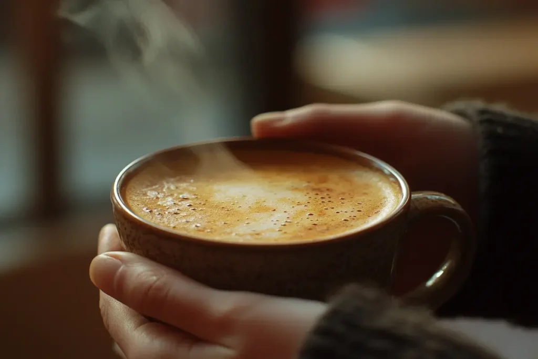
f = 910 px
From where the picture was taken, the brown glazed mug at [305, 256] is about 12.3in away.
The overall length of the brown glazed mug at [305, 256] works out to 4.9in.
